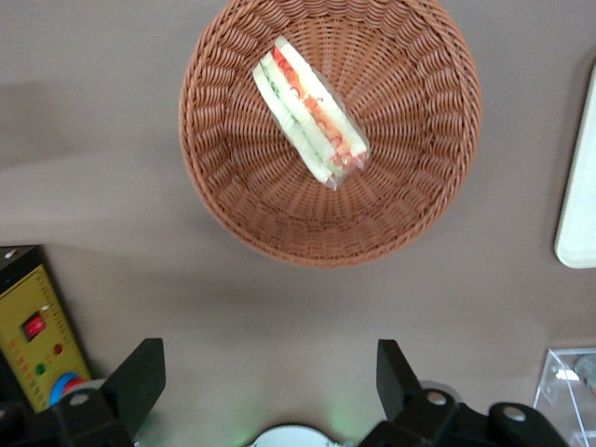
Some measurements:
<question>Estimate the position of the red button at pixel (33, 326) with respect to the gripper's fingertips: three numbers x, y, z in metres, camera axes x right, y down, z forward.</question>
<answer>(-0.323, 0.071, 0.288)</answer>
